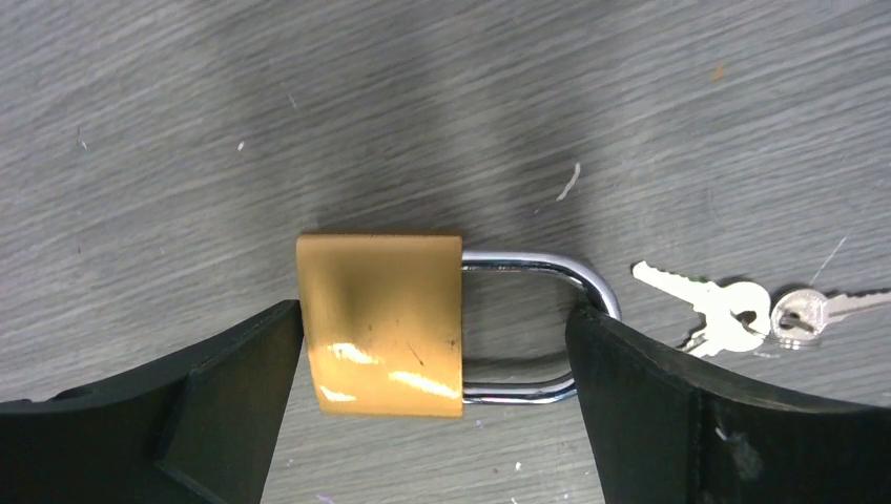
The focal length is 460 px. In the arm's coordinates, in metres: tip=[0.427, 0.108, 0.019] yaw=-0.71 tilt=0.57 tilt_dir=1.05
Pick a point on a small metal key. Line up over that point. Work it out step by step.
Small metal key: at (806, 312)
Where the gripper would land: (430, 312)
Error right in the picture ~ 0.117 m
Error up in the picture ~ 0.005 m
Picture right, in the arm's axes = (cos(yaw), sin(yaw)) = (cos(-0.71), sin(-0.71)) = (0.758, -0.652)
Picture up, in the arm's axes = (-sin(yaw), cos(yaw)) = (0.652, 0.758)
Move = error right * picture right + error up * picture up = 0.117 * (0.758, -0.652) + 0.005 * (0.652, 0.758) = (0.092, -0.072) m
Target = tip + move = (0.427, 0.108) + (0.092, -0.072) = (0.519, 0.036) m
Distance to move = sqrt(0.092**2 + (-0.072)**2) = 0.117 m
Already lined up (within 0.02 m)? 0.117 >= 0.02, so no
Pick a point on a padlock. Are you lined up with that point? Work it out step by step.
Padlock: at (378, 280)
Where the gripper would land: (430, 312)
Error right in the picture ~ -0.014 m
Error up in the picture ~ 0.016 m
Picture right, in the arm's axes = (cos(yaw), sin(yaw)) = (cos(-0.71), sin(-0.71)) = (0.758, -0.652)
Picture up, in the arm's axes = (-sin(yaw), cos(yaw)) = (0.652, 0.758)
Move = error right * picture right + error up * picture up = -0.014 * (0.758, -0.652) + 0.016 * (0.652, 0.758) = (0.000, 0.021) m
Target = tip + move = (0.427, 0.108) + (0.000, 0.021) = (0.427, 0.129) m
Distance to move = sqrt(0.000**2 + 0.021**2) = 0.021 m
Lined up (within 0.02 m)? 0.021 >= 0.02, so no
